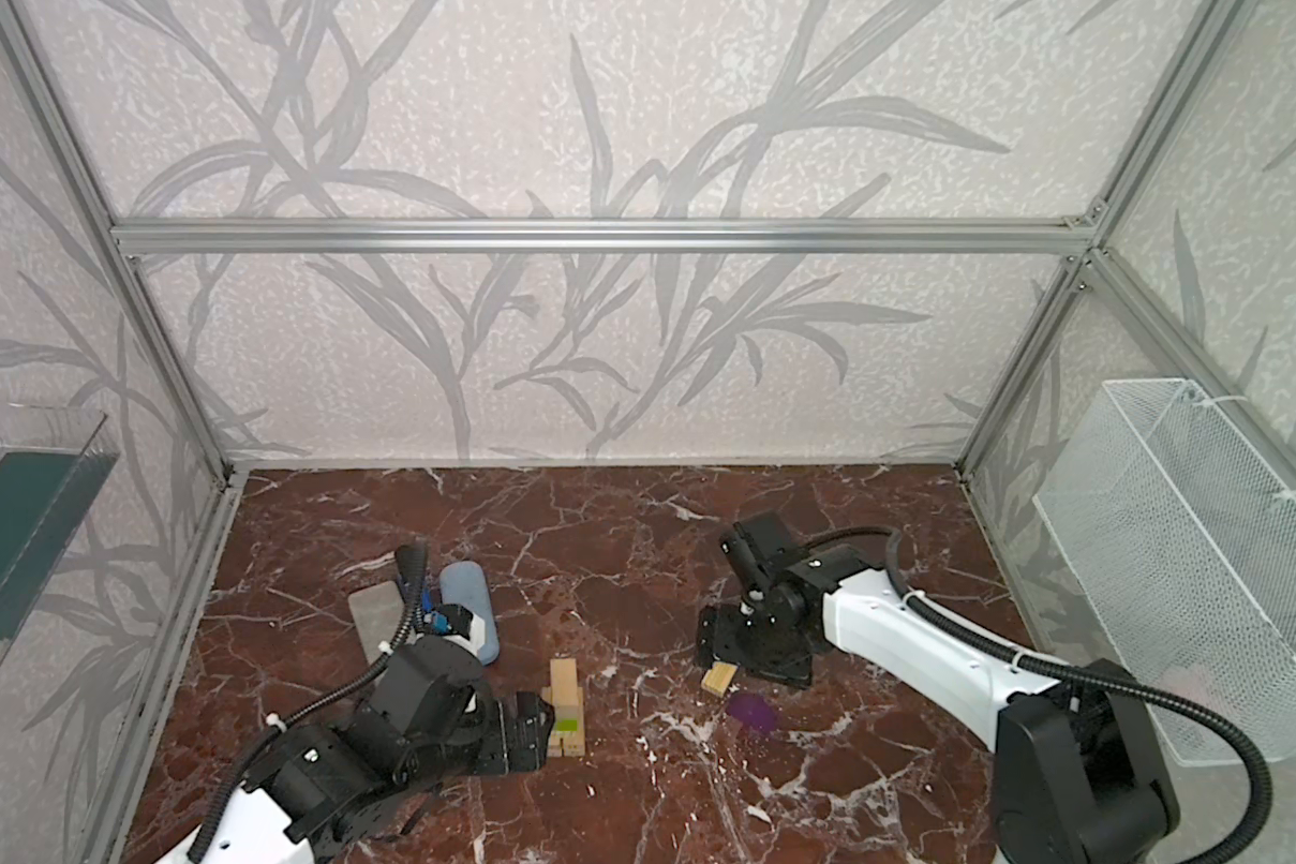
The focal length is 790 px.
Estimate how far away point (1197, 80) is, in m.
0.820
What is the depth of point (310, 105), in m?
0.870
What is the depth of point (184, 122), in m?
0.881
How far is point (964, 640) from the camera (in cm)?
55.5
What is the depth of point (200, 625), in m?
1.057
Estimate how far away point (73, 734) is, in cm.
92.6
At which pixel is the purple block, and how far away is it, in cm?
(754, 710), 95.5 cm
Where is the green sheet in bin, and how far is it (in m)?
(1, 555), 0.647 m
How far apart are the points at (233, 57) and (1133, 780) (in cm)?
101.7
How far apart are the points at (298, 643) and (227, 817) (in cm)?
56.1
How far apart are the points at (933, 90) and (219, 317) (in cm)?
91.9
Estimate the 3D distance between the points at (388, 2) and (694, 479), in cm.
73.2
